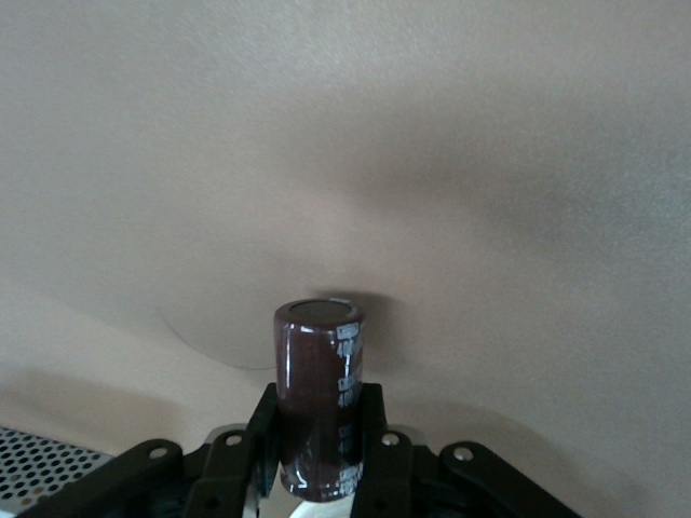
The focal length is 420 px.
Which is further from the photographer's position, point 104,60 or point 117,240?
point 117,240

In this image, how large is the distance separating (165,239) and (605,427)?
0.185m

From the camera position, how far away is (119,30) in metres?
0.141

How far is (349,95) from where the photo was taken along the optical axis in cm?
13.4

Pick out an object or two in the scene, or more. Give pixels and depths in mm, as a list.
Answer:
- capacitor (320,394): 132 mm

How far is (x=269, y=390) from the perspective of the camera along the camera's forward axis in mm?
153

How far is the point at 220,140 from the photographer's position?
147 millimetres

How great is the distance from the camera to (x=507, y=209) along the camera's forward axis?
0.137 meters

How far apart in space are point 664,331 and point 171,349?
0.192 m

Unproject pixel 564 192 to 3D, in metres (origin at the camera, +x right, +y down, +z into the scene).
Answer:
(0.068, -0.022, 0.132)

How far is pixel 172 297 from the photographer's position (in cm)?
17.5

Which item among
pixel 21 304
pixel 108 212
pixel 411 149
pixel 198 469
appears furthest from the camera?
pixel 21 304

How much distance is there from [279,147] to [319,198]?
2.2cm

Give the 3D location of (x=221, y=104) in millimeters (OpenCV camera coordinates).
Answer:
(-44, -55, 143)

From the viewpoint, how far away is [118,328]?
0.187 metres

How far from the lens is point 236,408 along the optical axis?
0.624ft

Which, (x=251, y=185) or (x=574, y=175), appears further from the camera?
(x=251, y=185)

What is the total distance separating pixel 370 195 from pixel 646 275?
9.4 cm
